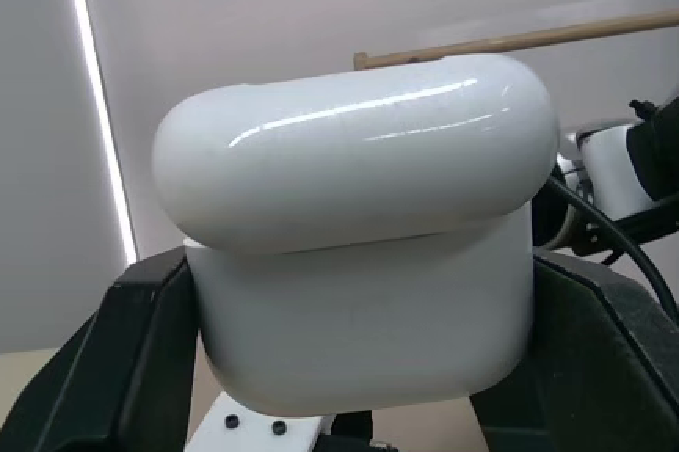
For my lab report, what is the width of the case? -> 4.8 cm
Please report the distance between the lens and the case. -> 8.6 cm
